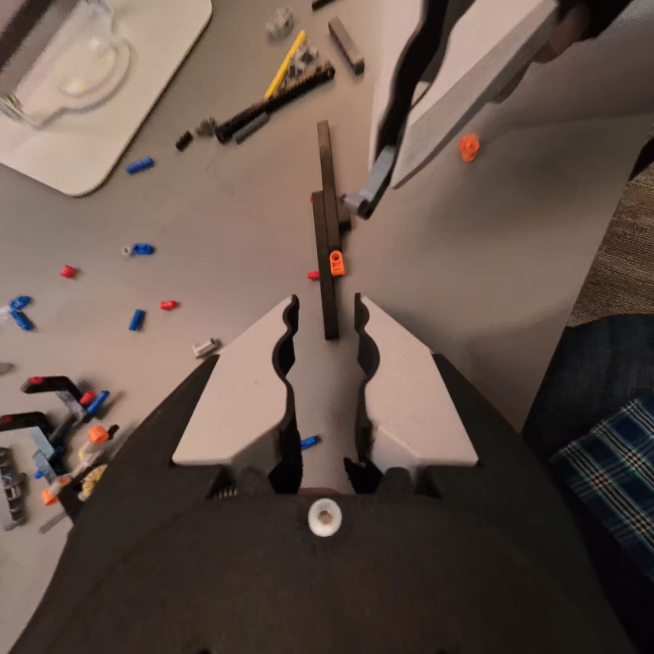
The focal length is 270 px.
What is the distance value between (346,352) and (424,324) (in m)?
0.049

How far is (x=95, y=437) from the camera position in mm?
164

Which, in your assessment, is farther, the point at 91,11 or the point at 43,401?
the point at 91,11

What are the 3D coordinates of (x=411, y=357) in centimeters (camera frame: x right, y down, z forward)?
(2.8, 1.0, 9.2)

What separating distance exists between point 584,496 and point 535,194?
172mm

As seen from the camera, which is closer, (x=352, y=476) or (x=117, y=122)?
(x=352, y=476)

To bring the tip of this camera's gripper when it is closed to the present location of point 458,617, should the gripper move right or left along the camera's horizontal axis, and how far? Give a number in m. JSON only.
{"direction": "right", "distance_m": 0.018}

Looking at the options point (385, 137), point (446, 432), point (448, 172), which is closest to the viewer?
point (446, 432)

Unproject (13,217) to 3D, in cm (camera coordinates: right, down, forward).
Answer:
(-28.0, -9.8, 24.5)

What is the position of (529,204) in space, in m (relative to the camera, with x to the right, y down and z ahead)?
(0.122, -0.074, 0.166)

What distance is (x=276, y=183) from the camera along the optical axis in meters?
0.202

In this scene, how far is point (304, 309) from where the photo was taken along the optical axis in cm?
17.8

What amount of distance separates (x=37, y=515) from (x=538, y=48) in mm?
348

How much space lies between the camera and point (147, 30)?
25.9 centimetres

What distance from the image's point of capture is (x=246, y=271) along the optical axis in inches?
7.55

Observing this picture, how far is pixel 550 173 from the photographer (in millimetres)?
167

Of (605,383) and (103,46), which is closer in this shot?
(605,383)

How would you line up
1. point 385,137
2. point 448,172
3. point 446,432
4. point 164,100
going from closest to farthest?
point 446,432
point 385,137
point 448,172
point 164,100

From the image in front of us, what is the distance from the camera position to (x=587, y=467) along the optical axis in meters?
0.148

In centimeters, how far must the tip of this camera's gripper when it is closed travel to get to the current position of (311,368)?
4.6

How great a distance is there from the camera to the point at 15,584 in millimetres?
174

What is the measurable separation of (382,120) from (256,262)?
114 mm

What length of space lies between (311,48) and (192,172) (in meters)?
0.133

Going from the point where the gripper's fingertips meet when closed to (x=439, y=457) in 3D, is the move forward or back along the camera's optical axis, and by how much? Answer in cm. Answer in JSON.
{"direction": "back", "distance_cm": 8.9}

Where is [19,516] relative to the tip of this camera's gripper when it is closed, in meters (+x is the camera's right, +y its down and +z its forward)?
(-0.201, 0.139, 0.028)

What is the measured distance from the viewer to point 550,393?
167 mm

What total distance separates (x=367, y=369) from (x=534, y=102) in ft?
0.704
